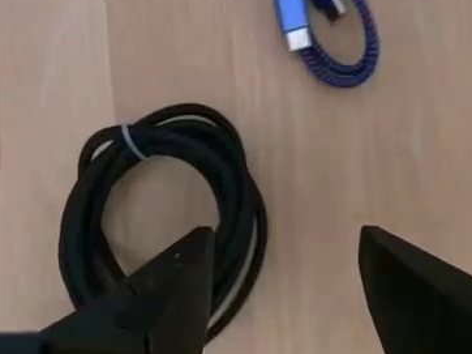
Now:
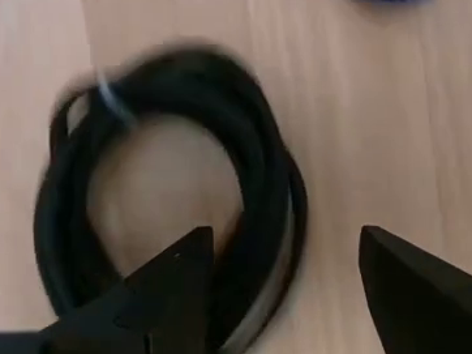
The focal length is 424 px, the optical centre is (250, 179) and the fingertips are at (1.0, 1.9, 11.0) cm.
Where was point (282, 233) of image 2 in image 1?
[248, 247]
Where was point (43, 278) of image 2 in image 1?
[66, 275]
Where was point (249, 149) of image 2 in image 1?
[226, 186]
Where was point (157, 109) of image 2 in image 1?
[160, 153]
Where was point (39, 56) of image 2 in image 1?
[74, 104]
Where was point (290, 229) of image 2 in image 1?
[253, 244]
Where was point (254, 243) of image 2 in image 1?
[225, 254]
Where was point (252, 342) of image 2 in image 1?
[219, 331]
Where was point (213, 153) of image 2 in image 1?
[199, 186]
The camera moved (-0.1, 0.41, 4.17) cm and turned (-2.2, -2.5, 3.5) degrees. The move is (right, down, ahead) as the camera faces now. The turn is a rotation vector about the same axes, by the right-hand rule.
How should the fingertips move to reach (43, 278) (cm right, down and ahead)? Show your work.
Same point in image 1: (66, 275)
Lens distortion: small
Without the rotation = (66, 275) rotated by (2.2, 2.5, -3.5) degrees = (94, 267)
Disparity in x = 94 − 43 = 51 px
Pixels from centre = 94 − 250 = -156 px
Depth = (focal length × move right − pixels from centre × move ahead) / disparity = (424 × (-0.1) − (-156) × 4.17) / 51 = (-42.4 − (-650.52)) / 51 = 608.12 / 51 = 11.9 cm
Right of the camera = (x − centre x) × depth / focal length = (43 − 250) × 11.9 / 424 = -5.8 cm
Down from the camera = (y − centre y) × depth / focal length = (278 − 179) × 11.9 / 424 = 2.8 cm
Offset = (right, down, depth) − fingertips = (-5.8, 2.8, 11.9) − (1.0, 1.9, 11.0) = (-6.8, 0.9, 0.9) cm
Between the fingers? no
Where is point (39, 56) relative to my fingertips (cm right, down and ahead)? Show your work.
Same point in image 1: (74, 104)
Lens distortion: small
Without the rotation = (74, 104) rotated by (2.2, 2.5, -3.5) degrees = (89, 99)
Disparity in x = 89 − 39 = 50 px
Pixels from centre = 89 − 250 = -161 px
Depth = (focal length × move right − pixels from centre × move ahead) / disparity = (424 × (-0.1) − (-161) × 4.17) / 50 = (-42.4 − (-671.37)) / 50 = 628.97 / 50 = 12.6 cm
Right of the camera = (x − centre x) × depth / focal length = (39 − 250) × 12.6 / 424 = -6.3 cm
Down from the camera = (y − centre y) × depth / focal length = (56 − 179) × 12.6 / 424 = -3.7 cm
Offset = (right, down, depth) − fingertips = (-6.3, -3.7, 12.6) − (1.0, 1.9, 11.0) = (-7.3, -5.6, 1.6) cm
Between the fingers? no
